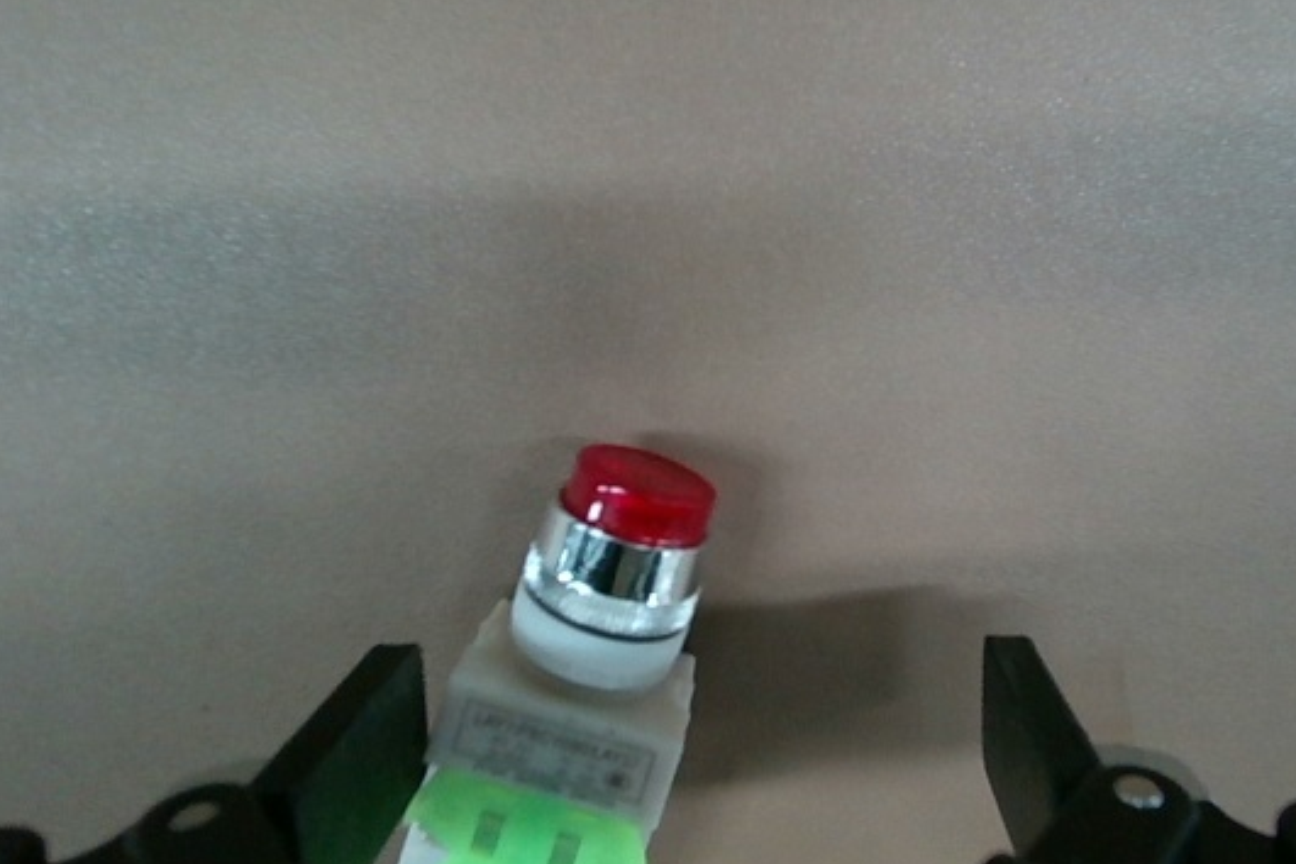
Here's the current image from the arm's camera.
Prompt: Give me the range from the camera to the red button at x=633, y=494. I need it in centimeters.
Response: About 14.4 cm.

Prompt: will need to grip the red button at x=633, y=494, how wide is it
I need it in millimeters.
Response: Somewhere near 23 mm.

